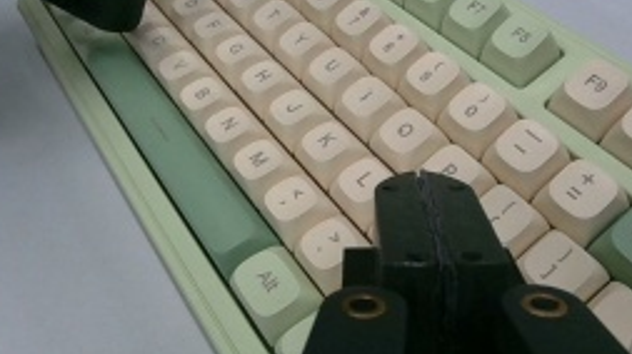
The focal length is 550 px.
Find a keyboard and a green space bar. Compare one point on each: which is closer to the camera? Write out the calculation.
Keyboard: at (330, 63), depth: about 17.9 cm
Green space bar: at (226, 225), depth: about 15.2 cm
Compare the depths: 15.2 < 17.9
Closer: green space bar
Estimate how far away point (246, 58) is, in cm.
18.8
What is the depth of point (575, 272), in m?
0.126
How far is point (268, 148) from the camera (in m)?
0.164
